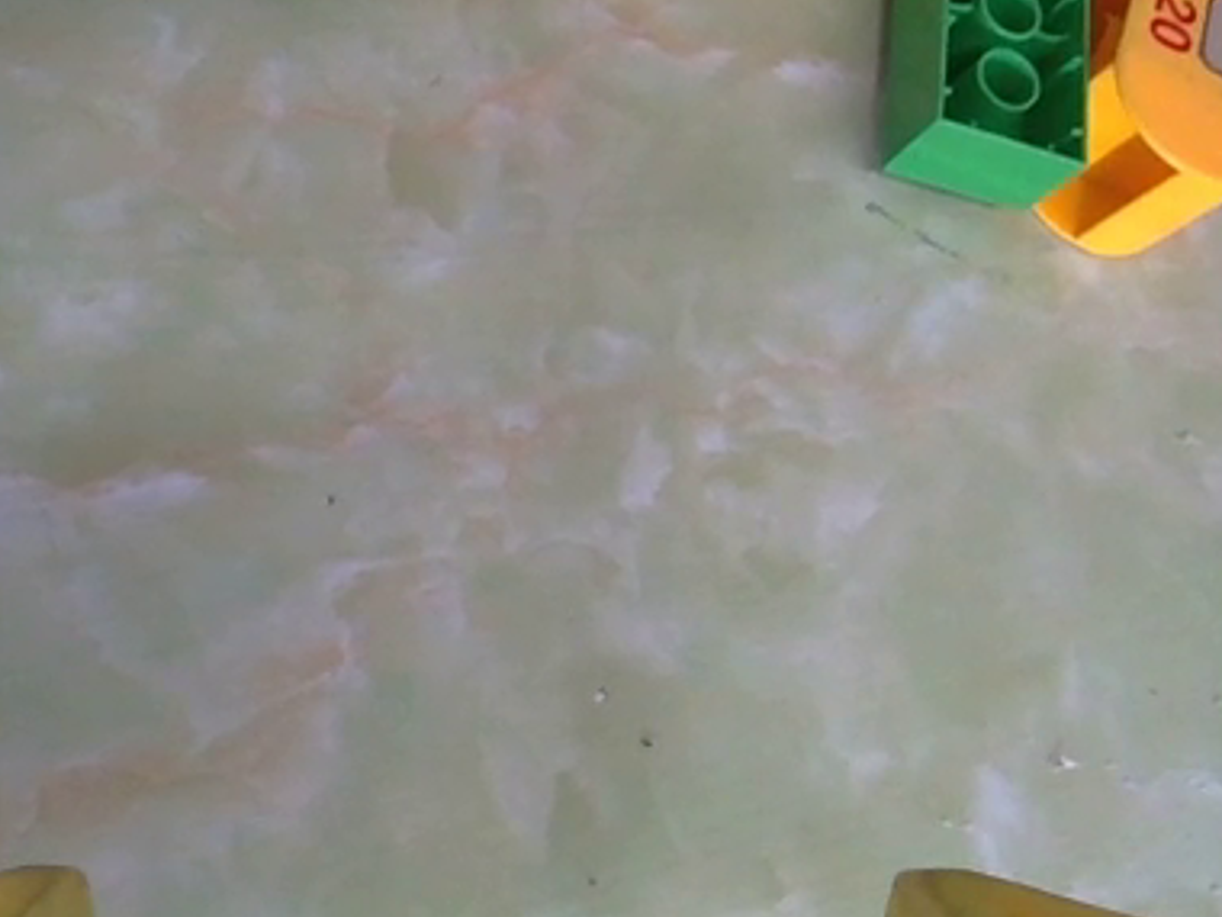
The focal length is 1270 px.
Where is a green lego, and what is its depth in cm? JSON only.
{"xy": [982, 120], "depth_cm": 23.7}
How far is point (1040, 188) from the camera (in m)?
0.24
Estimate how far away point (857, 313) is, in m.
0.24
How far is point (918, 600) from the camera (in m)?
0.23
